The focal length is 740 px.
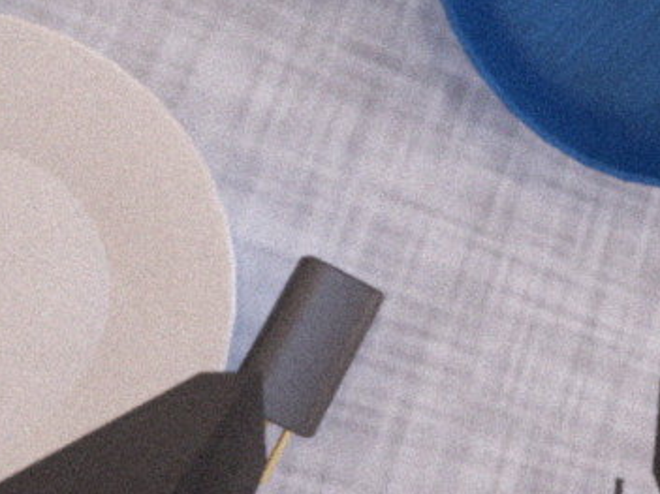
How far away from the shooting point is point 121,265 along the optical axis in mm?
237

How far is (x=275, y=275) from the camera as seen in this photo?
250mm

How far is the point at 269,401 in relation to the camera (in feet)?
0.728

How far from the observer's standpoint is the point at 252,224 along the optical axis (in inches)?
9.82

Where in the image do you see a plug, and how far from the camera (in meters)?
[309, 346], 0.224 meters

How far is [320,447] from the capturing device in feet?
0.827
